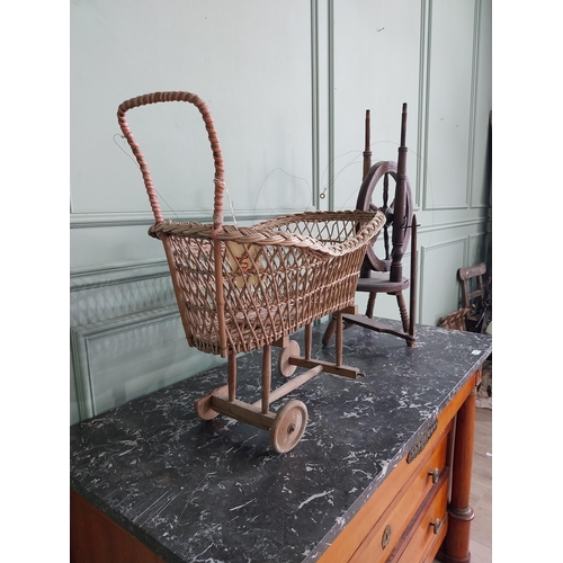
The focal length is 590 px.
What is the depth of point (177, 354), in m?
1.360
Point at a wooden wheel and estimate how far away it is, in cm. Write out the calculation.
Pixel: (386, 208)
Edge pixels: (384, 161), (384, 270)
Size in the image = 270 - 161 = 109 px
True size: about 25.5 cm
Depth = focal length * true size / size in the image = 590 * 25.5 / 109 = 138.0 cm
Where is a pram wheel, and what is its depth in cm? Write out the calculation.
Pixel: (288, 426)
Edge pixels: (277, 452), (300, 401)
Size in the image = sqrt((300 - 277)^2 + (452 - 401)^2) = 56 px
True size: about 9.4 cm
Depth = focal length * true size / size in the image = 590 * 9.4 / 56 = 99.0 cm
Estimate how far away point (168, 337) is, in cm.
133.7
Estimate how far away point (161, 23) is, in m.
1.238
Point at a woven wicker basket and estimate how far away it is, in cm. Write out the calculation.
Pixel: (255, 261)
Edge pixels: (117, 115), (333, 311)
Size in the image = sqrt((333 - 117)^2 + (311 - 115)^2) = 292 px
True size: about 49.0 cm
Depth = focal length * true size / size in the image = 590 * 49.0 / 292 = 99.0 cm
